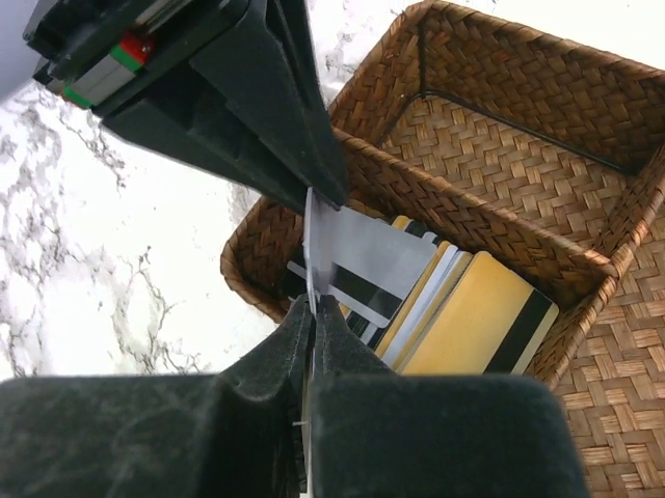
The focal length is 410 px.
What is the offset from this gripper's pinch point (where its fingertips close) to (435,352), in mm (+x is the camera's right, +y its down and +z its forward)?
(56, 31, 55)

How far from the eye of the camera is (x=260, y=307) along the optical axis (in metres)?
0.185

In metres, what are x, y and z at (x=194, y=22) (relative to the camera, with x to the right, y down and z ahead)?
(-0.033, -0.054, 0.094)

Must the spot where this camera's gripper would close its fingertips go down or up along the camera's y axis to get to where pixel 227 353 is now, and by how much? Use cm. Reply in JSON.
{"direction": "down", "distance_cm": 4.7}

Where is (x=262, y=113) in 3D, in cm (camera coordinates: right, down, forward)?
(-2.1, -4.0, 11.8)

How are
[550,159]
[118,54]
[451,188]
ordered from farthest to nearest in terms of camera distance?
1. [550,159]
2. [451,188]
3. [118,54]

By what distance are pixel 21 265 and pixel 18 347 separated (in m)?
0.069

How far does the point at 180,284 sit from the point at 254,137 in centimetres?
18.1

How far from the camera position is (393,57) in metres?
0.236

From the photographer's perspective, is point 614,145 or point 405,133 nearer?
point 614,145

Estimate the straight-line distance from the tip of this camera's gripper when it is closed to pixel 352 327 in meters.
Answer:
0.081

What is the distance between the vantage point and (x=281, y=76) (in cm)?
10.7

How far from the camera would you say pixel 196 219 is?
30.5 centimetres

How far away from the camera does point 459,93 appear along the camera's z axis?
0.906 feet

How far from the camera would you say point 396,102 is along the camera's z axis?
0.280 m

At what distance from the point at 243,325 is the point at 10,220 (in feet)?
0.811

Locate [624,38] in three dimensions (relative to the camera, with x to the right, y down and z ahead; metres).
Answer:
(0.195, -0.144, 0.271)

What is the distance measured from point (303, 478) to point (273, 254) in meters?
0.174

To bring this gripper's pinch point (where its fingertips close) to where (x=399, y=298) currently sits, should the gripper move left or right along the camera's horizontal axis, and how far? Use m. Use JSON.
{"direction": "right", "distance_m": 0.040}

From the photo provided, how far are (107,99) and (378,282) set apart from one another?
0.156 meters

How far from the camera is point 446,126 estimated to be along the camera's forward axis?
282mm

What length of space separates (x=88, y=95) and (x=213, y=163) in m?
0.039

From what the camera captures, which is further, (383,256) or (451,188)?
(383,256)

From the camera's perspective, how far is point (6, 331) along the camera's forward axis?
1.024 feet

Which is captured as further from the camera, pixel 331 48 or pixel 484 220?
pixel 331 48

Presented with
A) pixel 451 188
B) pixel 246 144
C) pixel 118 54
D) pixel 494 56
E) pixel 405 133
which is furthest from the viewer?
pixel 405 133

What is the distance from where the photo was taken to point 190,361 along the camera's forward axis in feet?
0.887
